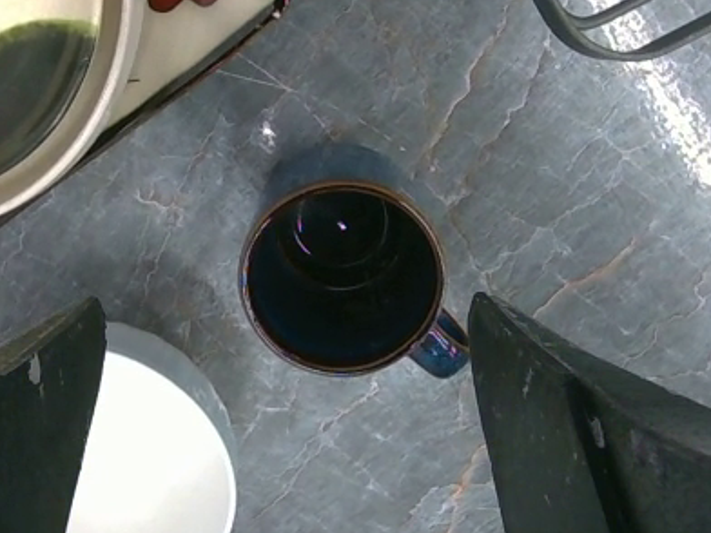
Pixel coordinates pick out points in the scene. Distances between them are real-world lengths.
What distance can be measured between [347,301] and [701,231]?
15.0 cm

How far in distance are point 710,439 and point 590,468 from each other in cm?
1.7

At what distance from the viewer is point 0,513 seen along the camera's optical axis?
0.309 ft

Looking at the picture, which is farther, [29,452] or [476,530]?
[476,530]

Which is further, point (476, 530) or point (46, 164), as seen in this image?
point (476, 530)

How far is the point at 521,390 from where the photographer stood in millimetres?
118

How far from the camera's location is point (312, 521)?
0.347 m

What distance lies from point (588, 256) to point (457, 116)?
0.267 ft

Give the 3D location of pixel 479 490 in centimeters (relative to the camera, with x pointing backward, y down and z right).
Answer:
(-34.2, 10.4, 5.7)

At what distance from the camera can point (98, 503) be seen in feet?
0.973

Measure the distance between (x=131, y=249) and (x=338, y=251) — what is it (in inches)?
3.47

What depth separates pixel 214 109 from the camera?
0.277 meters

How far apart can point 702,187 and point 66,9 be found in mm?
252

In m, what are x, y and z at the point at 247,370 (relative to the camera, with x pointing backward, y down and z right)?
(-0.318, 0.046, -0.049)

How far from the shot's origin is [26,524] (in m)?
0.103

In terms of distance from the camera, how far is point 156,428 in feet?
0.864

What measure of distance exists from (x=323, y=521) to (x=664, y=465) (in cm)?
29.3

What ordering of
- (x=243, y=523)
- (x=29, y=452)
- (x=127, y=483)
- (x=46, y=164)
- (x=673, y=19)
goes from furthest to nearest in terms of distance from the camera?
(x=243, y=523) > (x=127, y=483) > (x=673, y=19) > (x=46, y=164) > (x=29, y=452)

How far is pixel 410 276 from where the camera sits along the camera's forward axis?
248 millimetres

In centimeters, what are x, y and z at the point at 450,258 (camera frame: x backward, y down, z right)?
(-30.2, -0.4, 3.9)

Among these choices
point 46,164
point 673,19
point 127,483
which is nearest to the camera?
point 46,164

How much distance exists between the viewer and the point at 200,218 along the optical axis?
0.293 meters

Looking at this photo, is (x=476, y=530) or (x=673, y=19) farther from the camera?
(x=476, y=530)
